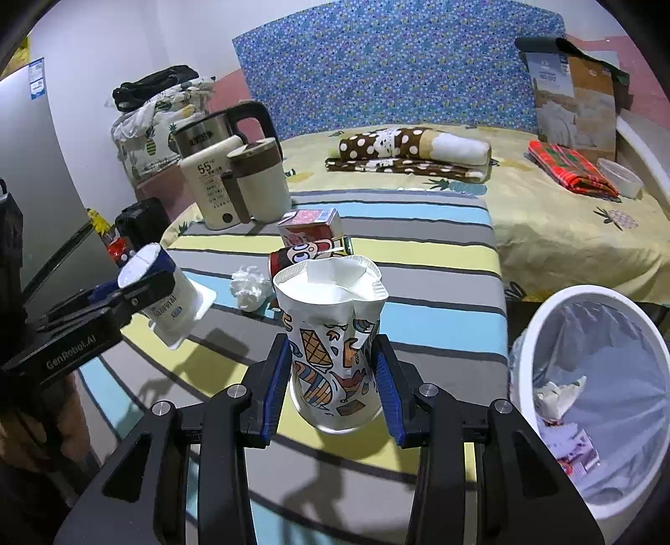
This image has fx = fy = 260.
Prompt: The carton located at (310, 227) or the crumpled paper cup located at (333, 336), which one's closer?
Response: The crumpled paper cup is in front.

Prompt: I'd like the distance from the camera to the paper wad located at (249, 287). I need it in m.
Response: Somewhere near 0.248 metres.

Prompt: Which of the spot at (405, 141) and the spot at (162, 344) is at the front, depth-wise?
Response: It's the spot at (162, 344).

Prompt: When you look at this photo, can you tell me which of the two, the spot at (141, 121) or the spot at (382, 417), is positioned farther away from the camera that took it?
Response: Looks like the spot at (141, 121).

